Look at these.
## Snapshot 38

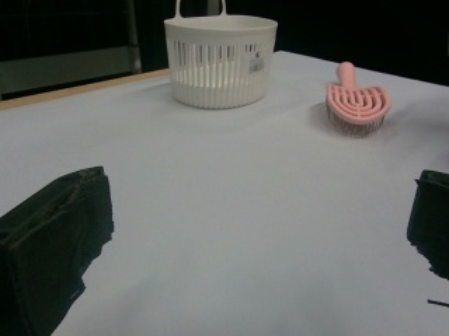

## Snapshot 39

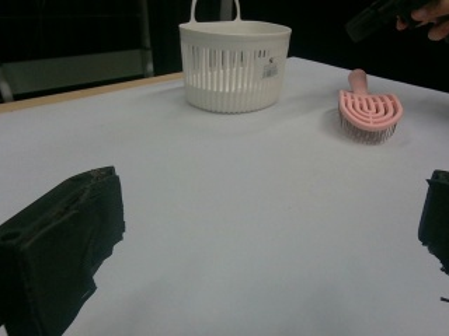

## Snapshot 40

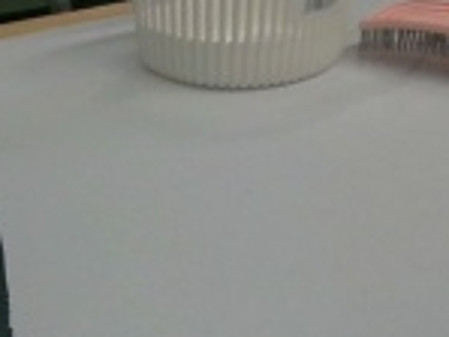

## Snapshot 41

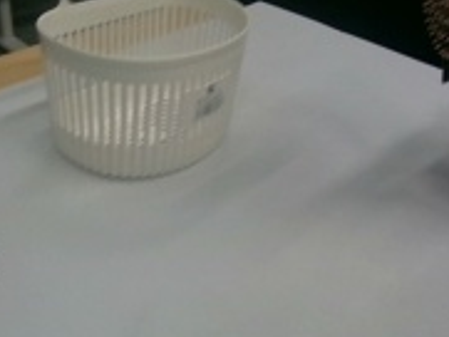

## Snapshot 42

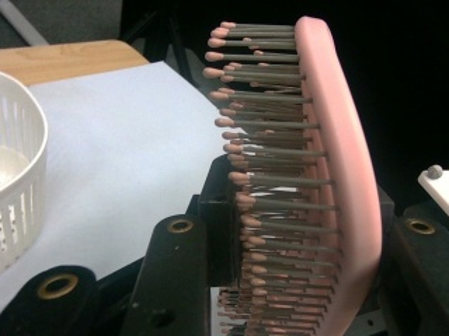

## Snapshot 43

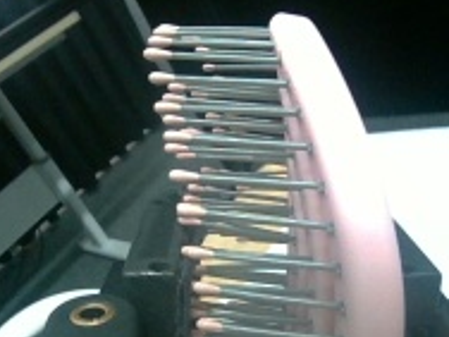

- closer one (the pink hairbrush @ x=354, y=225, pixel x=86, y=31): the pink hairbrush @ x=354, y=225
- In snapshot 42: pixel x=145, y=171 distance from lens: 34.5 cm
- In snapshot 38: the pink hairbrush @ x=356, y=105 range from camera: 36.1 cm
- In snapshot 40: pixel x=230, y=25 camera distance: 39.3 cm
